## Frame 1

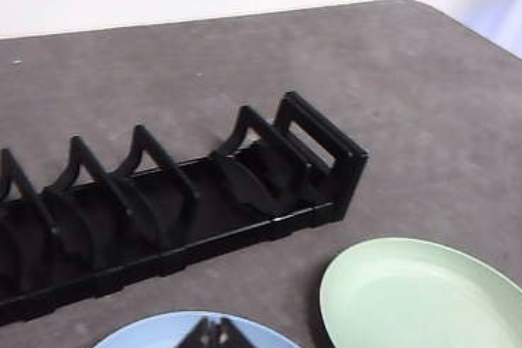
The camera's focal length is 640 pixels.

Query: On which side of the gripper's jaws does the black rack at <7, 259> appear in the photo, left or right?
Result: left
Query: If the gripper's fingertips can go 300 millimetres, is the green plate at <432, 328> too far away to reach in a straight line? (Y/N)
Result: Y
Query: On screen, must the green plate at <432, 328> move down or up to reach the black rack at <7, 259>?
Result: up
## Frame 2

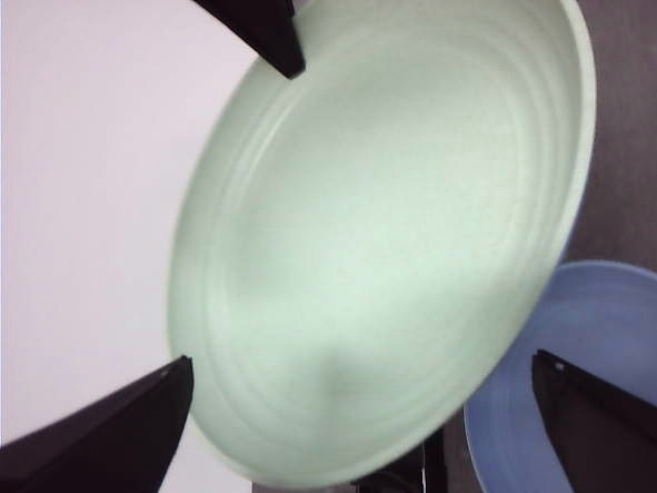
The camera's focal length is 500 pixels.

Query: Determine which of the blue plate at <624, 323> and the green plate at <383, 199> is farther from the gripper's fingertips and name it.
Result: blue plate
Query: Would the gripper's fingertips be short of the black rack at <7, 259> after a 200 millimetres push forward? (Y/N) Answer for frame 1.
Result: Y
